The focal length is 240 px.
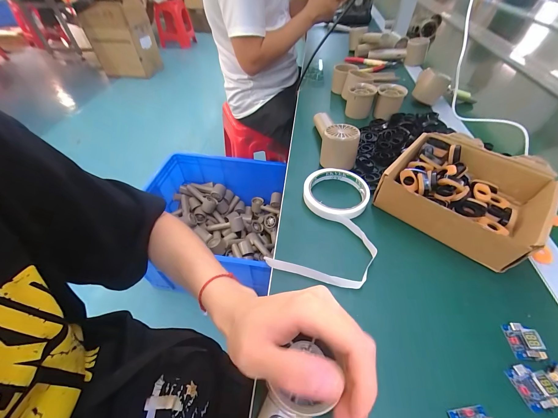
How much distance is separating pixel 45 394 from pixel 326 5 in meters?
1.030

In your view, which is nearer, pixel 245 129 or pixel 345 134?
pixel 345 134

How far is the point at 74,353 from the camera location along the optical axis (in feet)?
0.770

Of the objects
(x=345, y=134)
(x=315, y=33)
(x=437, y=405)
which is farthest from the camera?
(x=315, y=33)

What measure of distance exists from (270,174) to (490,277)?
32.23 inches

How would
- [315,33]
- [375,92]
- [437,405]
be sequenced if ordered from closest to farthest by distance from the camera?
[437,405] < [375,92] < [315,33]

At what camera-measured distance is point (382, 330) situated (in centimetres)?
24.3

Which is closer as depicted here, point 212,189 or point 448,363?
point 448,363

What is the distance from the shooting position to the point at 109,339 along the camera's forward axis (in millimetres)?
348

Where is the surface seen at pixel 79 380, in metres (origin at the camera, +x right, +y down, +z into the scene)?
(-0.203, 0.175, 0.246)

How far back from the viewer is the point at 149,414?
276 millimetres

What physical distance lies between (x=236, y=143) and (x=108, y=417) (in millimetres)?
967

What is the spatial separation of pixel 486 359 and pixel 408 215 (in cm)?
16.0

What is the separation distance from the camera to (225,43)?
2.427ft

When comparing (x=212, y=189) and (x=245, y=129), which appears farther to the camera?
(x=212, y=189)

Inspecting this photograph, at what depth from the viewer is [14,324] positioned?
18.2 centimetres

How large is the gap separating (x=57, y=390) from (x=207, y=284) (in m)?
0.165

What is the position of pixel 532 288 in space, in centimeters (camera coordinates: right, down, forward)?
(27.1, 8.5, 25.9)

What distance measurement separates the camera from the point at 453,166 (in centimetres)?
33.6

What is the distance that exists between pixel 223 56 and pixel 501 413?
38.01 inches

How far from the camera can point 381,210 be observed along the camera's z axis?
341mm

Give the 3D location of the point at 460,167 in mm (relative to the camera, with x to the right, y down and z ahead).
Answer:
(257, -58, 343)

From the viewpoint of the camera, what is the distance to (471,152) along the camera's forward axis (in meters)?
0.345
